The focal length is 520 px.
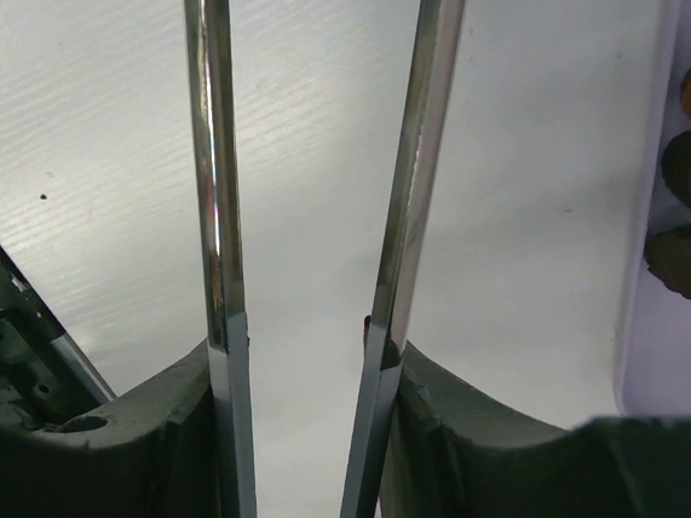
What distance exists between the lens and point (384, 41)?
0.18 m

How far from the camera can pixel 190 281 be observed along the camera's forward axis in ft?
0.81

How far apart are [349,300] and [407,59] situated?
0.11 m

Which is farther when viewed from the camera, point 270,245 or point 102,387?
point 102,387

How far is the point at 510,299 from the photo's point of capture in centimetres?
22.8

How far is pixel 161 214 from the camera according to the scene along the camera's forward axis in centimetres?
22.8

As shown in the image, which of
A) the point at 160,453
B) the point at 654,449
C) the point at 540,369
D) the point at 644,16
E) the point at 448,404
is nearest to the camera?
the point at 654,449

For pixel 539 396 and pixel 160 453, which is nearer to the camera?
pixel 160 453

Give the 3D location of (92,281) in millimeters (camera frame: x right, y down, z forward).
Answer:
(-127, 11, 253)

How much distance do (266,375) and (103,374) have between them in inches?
3.85

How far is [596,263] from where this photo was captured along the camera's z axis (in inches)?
8.45

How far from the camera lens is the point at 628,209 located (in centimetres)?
20.2

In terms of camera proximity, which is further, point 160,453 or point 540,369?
point 540,369

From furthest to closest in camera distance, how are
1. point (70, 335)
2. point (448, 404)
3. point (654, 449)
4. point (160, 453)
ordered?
1. point (70, 335)
2. point (448, 404)
3. point (160, 453)
4. point (654, 449)

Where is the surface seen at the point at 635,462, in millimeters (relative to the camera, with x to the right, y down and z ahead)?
(18, 13, 33)

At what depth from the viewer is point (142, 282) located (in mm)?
250

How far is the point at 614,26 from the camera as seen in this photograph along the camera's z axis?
0.17 m

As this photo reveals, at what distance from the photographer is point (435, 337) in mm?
243

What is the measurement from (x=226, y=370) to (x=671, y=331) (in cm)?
20.1

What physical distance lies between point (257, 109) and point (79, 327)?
0.16m

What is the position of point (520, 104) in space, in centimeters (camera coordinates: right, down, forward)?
(6.1, -5.4, 18.7)

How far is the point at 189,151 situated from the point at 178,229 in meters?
0.04
